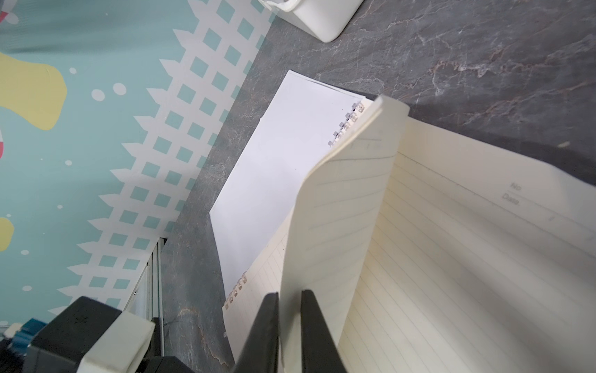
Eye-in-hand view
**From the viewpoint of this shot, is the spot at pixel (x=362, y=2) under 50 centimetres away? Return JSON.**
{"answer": true}

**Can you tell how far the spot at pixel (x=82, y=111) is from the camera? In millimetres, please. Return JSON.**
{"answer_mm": 418}

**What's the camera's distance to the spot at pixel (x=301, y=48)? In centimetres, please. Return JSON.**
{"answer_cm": 35.4}

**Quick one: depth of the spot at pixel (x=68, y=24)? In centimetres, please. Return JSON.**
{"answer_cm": 36.5}

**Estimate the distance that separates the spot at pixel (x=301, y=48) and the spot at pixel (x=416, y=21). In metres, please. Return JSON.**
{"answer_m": 0.187}

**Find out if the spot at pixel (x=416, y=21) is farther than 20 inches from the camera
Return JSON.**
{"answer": false}

